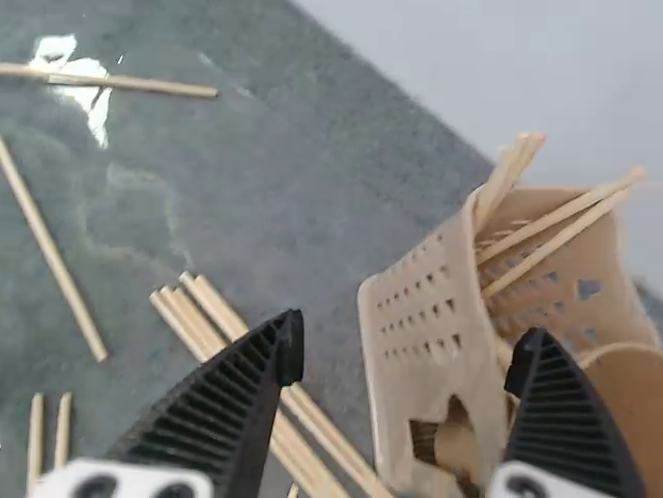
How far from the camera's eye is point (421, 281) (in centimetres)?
23.7

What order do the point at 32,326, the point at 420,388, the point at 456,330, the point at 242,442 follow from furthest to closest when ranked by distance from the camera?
1. the point at 32,326
2. the point at 420,388
3. the point at 456,330
4. the point at 242,442

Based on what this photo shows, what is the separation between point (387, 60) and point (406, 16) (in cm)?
4.5

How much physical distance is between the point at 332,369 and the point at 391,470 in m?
0.069

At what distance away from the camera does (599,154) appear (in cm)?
32.8

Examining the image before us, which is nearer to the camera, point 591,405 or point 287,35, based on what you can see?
point 591,405

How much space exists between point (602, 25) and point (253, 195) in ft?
0.775

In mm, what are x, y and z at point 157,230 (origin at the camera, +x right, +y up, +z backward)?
(-111, 8, -313)

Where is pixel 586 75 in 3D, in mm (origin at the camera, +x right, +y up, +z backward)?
(162, 104, -293)

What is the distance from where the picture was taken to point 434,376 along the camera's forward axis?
22.6cm

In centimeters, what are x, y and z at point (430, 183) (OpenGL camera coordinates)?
(8.3, 4.8, -37.1)

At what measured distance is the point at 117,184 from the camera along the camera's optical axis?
31.6cm

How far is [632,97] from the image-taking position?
28.5 cm

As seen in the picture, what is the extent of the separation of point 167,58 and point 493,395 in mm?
317

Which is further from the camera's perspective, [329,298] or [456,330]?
[329,298]

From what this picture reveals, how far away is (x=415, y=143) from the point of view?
1.240ft

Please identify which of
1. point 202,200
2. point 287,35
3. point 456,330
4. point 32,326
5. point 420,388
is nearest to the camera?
point 456,330

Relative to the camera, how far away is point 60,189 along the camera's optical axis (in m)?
0.307

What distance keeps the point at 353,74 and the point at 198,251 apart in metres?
0.192

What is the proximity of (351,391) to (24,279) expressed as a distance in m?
0.216

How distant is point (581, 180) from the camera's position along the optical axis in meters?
0.353

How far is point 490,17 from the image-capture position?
30.3cm
